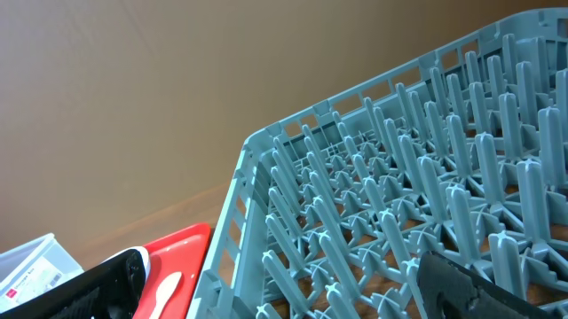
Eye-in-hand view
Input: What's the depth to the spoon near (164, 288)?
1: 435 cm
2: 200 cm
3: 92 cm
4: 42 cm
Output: 4
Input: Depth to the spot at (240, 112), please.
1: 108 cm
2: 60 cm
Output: 2
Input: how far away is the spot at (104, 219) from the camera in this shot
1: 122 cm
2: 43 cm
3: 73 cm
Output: 3
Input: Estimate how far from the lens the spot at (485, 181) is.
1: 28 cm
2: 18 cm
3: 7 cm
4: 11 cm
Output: 1
